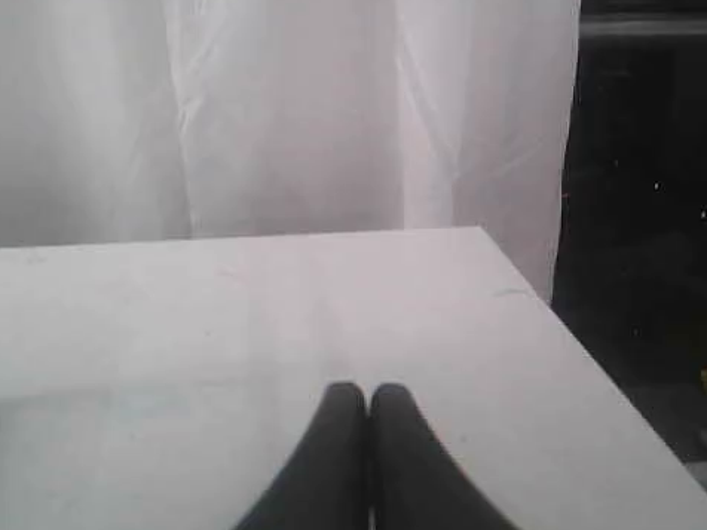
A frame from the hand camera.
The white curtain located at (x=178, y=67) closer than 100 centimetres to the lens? yes
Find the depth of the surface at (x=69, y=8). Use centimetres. 72.1 centimetres
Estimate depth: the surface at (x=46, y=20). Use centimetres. 72.4 centimetres
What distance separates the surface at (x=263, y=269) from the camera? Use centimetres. 68.8 centimetres
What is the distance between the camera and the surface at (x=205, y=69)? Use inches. 29.8 inches
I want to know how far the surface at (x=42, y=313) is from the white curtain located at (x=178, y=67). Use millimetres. 305 millimetres
